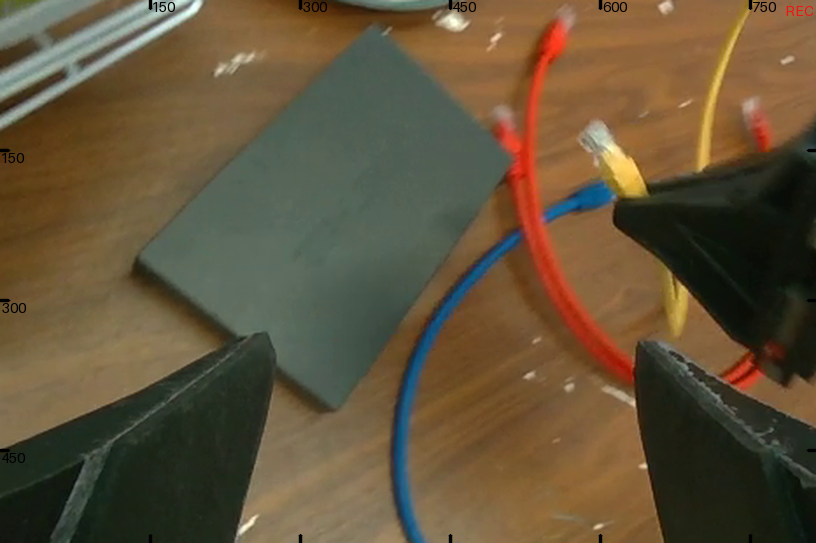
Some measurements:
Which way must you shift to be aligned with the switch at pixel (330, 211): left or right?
left

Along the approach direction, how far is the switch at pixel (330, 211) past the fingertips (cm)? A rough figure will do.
13 centimetres

